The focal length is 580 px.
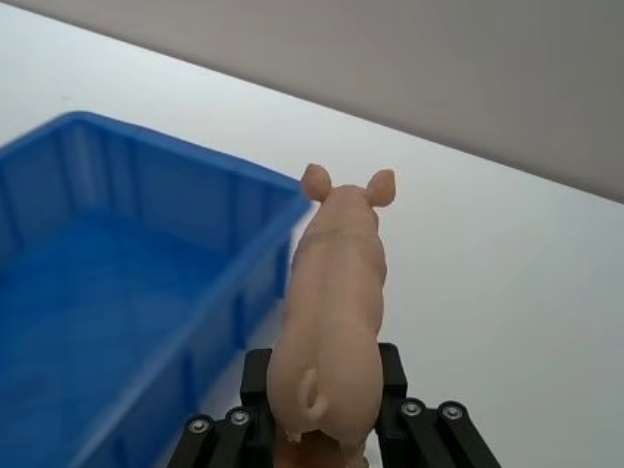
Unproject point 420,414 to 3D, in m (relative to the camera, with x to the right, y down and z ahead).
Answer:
(0.028, 0.046, 0.150)

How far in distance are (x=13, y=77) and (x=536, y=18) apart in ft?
1.581

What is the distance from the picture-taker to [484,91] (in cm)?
49.4

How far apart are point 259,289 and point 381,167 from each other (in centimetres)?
21.3

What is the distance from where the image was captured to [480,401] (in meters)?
0.316

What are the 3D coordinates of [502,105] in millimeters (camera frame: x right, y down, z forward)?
(163, -110, 493)

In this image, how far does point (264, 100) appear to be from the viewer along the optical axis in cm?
56.2

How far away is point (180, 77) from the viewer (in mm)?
585

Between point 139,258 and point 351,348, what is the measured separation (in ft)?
0.814

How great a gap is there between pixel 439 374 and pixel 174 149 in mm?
203

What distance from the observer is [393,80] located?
527mm

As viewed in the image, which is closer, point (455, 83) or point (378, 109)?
point (455, 83)

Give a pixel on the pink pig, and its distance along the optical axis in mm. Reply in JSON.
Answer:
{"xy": [331, 292], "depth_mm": 162}

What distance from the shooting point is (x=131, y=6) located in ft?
2.050

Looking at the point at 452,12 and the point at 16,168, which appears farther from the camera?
the point at 452,12

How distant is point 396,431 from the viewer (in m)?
0.149

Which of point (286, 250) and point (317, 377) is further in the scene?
point (286, 250)

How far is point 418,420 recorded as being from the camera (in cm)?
14.8
